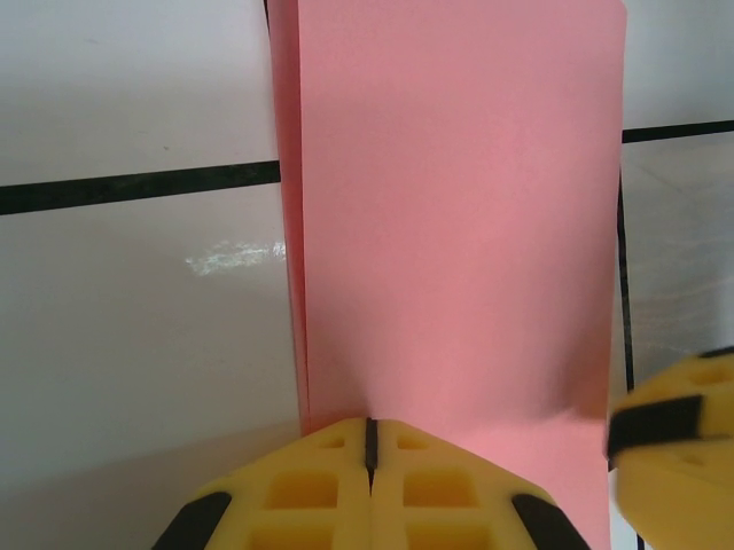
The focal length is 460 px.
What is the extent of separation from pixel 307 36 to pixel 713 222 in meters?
0.163

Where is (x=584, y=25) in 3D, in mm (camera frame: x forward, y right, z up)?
(122, 60, 68)

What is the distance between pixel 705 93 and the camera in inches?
6.15

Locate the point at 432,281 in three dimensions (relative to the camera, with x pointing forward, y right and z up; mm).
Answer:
(102, 15, -1)

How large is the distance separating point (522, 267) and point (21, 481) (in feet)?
0.359

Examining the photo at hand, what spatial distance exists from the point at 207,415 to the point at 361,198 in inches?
1.98

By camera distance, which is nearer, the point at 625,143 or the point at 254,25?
the point at 254,25

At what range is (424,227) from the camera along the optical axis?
10.0cm

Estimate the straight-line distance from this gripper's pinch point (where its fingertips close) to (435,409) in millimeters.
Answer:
19

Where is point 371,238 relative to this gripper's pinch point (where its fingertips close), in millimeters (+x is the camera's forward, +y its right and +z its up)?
(0, 0, 42)

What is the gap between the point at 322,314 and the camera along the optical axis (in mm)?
90

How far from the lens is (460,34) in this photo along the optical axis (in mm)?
101

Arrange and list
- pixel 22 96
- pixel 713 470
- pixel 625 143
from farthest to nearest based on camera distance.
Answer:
pixel 625 143 > pixel 713 470 > pixel 22 96

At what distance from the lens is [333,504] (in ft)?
0.240

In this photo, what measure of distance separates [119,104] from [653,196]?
0.150 metres

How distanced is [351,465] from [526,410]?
67mm

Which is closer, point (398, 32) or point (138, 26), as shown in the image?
point (138, 26)

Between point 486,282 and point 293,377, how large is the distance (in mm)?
52

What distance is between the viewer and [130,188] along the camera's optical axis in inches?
2.83

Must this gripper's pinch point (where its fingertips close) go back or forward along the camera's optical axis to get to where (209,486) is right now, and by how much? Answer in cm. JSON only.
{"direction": "back", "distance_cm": 2.7}

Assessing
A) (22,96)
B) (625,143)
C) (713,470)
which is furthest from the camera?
(625,143)

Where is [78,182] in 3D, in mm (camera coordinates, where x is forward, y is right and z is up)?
(68, -44, 14)

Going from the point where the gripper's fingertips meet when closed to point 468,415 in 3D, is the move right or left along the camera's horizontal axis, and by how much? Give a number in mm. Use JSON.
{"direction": "right", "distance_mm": 24}

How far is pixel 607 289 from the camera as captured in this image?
13.5 centimetres

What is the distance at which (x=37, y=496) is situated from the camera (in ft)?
0.224

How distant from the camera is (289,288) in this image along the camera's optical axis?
87mm
